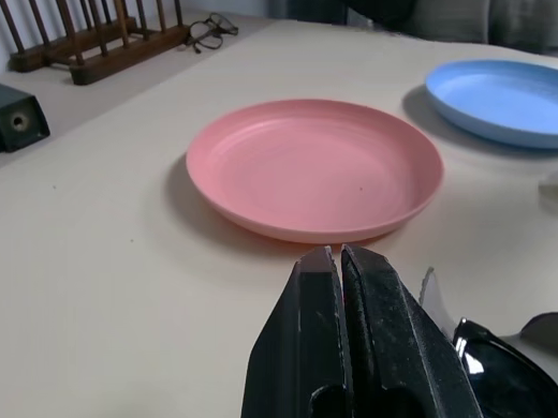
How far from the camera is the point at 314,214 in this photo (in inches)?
11.46

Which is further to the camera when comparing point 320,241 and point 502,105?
point 502,105

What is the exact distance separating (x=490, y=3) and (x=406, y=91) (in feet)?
1.083

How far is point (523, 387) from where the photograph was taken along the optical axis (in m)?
0.173

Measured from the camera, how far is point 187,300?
234 millimetres

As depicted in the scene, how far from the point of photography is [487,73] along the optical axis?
1.631 ft

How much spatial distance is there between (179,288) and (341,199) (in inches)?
5.17

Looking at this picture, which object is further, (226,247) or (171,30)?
(171,30)

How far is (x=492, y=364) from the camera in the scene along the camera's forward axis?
0.595ft

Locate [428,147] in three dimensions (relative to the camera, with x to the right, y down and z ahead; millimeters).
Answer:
(119, -48, 330)

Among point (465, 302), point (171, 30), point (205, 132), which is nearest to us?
point (465, 302)

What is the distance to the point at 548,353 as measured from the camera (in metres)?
0.196

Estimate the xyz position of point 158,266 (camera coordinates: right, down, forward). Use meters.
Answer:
(-0.073, 0.035, 0.257)

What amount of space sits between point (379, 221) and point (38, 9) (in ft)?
1.695

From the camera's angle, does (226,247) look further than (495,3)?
No

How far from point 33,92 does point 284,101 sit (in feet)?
0.985

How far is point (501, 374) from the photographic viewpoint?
178mm

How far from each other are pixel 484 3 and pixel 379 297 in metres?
0.746

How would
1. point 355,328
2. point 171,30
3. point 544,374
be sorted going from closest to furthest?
1. point 355,328
2. point 544,374
3. point 171,30

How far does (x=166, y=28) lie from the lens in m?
0.685

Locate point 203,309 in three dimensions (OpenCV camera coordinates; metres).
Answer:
(-0.041, 0.055, 0.229)

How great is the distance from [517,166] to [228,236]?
25.3 cm

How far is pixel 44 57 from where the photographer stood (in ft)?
1.798
